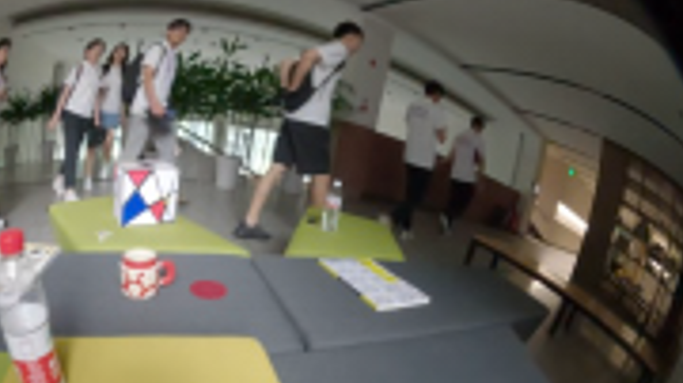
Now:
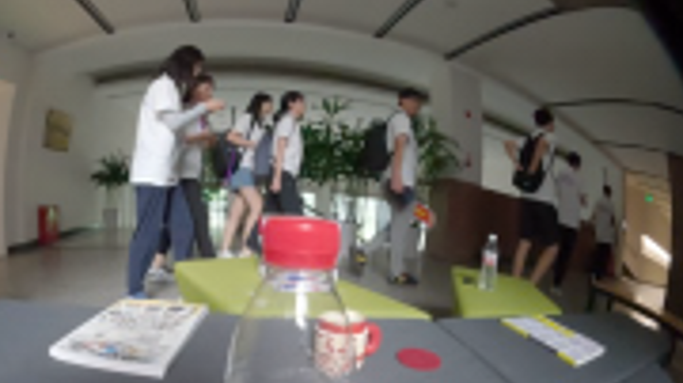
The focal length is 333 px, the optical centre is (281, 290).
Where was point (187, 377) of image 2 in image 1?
hidden
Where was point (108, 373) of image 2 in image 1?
out of view
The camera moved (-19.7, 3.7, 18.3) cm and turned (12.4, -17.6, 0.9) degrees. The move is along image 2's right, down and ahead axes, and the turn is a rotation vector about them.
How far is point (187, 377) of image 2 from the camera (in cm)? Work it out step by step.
Same point in image 1: hidden, so can't triangulate
Estimated depth: about 50.8 cm
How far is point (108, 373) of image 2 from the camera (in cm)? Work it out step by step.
Same point in image 1: out of view, so can't triangulate
Estimated depth: about 48.7 cm
